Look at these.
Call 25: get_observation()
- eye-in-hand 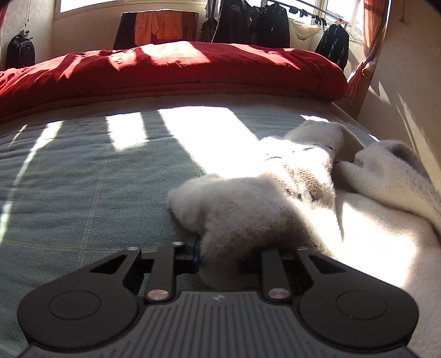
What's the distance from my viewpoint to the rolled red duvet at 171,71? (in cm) 55 cm.
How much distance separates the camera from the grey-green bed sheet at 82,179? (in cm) 28 cm.
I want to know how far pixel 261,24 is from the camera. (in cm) 161 cm.
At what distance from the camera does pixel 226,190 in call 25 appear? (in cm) 14 cm.
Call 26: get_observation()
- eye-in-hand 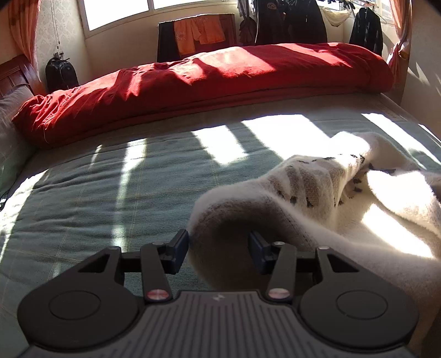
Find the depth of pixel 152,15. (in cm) 150 cm.
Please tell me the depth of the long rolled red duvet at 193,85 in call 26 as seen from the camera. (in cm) 59 cm.
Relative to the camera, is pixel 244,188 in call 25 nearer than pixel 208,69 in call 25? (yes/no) Yes.
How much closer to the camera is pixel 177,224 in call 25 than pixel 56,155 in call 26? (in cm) 35 cm.
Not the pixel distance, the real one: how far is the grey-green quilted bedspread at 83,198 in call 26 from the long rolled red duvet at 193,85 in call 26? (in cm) 46 cm.
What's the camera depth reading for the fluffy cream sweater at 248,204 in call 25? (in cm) 12 cm.
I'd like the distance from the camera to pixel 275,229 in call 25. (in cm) 11 cm.
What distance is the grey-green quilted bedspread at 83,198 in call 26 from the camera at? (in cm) 39 cm.
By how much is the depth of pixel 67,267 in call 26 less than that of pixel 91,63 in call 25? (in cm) 22 cm.
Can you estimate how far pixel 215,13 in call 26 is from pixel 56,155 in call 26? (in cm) 204 cm.
